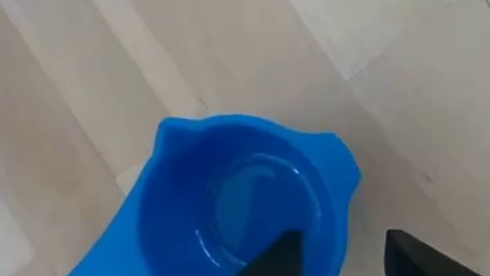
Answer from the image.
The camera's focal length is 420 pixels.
Is it a move to the right to line the TCP up with the blue cup at (246, 179)? Write 1 for yes and 0 for no.
0
If the hand keeps moving straight where it points, how far until the fingertips are level with the blue cup at (246, 179)? Answer in a sentence.
The approach-axis offset between the TCP and the blue cup at (246, 179) is 1.1 in.
Would the jaws have to travel up or down in the wrist-cam image to be aimed directly at the blue cup at (246, 179)? Answer in a sentence.
For the jaws to point directly at the blue cup at (246, 179), the camera frame direction is up.
